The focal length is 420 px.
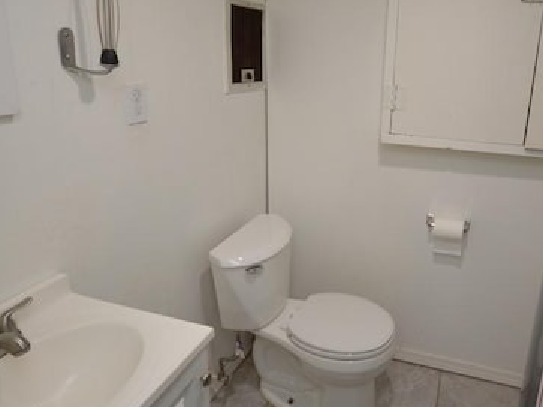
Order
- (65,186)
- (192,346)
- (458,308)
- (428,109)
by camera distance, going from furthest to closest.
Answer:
(458,308), (428,109), (65,186), (192,346)

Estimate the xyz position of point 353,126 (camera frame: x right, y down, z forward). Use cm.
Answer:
(37, -35, 181)

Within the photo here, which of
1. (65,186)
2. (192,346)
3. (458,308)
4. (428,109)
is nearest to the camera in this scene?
(192,346)

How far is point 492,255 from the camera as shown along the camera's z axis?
1681 millimetres

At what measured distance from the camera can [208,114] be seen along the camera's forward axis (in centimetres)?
163

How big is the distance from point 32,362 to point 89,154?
1.63 ft

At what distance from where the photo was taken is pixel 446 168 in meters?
1.67

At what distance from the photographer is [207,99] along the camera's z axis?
160 centimetres

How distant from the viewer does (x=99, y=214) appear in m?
1.27

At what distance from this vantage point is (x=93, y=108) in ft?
3.93

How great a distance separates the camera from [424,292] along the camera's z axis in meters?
1.89

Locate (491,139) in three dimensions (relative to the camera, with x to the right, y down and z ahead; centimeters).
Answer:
(86, -24, 148)

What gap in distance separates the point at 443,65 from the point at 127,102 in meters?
1.11

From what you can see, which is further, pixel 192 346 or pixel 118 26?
pixel 118 26

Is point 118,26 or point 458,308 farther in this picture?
point 458,308

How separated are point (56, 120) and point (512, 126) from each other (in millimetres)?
1456

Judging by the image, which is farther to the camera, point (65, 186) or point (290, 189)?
point (290, 189)

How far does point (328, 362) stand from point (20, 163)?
1.12 metres

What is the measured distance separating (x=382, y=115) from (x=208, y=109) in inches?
27.2

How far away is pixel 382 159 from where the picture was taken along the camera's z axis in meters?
1.79

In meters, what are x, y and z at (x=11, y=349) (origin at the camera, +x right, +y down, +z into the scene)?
(-0.50, 0.28, 0.98)

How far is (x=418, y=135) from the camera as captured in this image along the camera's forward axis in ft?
5.29

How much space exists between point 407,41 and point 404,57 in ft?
0.21
